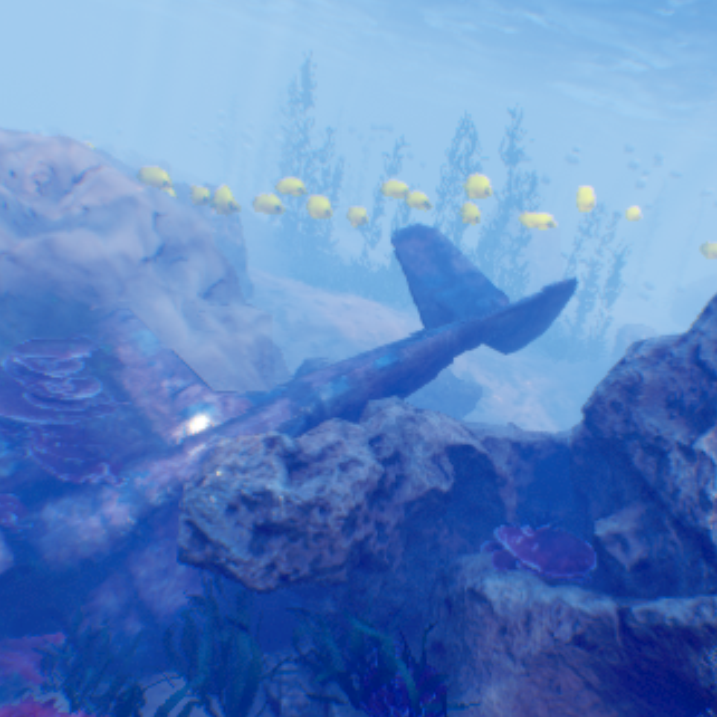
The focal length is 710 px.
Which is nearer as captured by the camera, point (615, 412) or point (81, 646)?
point (615, 412)

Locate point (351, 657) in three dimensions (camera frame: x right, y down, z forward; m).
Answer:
(-0.03, 3.19, 7.52)

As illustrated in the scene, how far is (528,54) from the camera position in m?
40.5

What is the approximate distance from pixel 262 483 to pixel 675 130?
190 feet

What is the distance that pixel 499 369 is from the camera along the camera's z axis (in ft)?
75.0

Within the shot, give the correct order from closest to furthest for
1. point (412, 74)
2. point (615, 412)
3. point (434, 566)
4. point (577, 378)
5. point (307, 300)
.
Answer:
point (615, 412)
point (434, 566)
point (307, 300)
point (577, 378)
point (412, 74)

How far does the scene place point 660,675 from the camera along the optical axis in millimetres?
6027

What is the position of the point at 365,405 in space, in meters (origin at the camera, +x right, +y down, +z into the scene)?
(0.15, 0.65, 9.56)

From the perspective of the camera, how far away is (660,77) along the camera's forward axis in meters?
36.6

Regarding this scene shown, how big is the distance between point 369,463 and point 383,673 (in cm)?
214

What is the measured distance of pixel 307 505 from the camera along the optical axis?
280 inches

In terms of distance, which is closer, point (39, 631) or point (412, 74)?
point (39, 631)

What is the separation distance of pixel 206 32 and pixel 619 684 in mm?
80670

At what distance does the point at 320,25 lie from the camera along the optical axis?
167 ft

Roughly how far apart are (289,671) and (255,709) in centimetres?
52

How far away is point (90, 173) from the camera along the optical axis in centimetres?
1352

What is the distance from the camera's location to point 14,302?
11171mm

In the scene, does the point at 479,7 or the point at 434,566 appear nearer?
the point at 434,566

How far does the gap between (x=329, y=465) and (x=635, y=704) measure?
381 cm

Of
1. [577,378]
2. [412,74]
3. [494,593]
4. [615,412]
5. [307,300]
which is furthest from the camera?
[412,74]

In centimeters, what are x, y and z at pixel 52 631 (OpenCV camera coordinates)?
(-363, 332, 902)

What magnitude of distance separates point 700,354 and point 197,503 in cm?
537

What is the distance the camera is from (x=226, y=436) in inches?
321
